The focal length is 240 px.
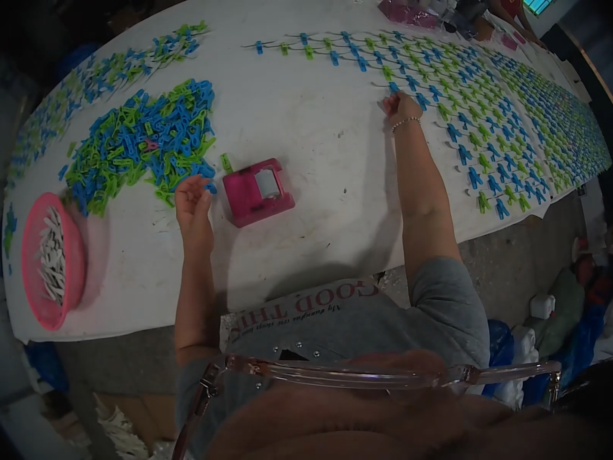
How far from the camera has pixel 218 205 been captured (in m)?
0.442

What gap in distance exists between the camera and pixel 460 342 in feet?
0.547

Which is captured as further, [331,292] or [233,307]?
[233,307]

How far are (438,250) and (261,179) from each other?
1.027 feet

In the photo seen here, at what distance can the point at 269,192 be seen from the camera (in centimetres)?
41.0

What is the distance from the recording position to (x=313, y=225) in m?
0.439

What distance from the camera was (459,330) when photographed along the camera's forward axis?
175 millimetres

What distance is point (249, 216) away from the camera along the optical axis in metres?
0.408

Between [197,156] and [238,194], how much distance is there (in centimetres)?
14.5

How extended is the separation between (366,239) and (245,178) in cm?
25.4

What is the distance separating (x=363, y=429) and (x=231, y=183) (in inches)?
16.49

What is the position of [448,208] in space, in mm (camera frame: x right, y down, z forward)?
(233, -37, 338)

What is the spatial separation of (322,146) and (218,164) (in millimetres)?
216

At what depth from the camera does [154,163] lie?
42.1cm

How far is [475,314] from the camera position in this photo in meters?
0.184

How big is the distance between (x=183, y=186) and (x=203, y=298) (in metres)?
0.190

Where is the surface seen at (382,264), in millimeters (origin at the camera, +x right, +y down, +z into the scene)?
(147, 66, 435)

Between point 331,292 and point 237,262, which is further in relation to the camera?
point 237,262

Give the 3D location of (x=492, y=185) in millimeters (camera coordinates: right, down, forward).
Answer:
(481, -119, 464)

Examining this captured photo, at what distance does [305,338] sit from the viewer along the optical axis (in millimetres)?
249
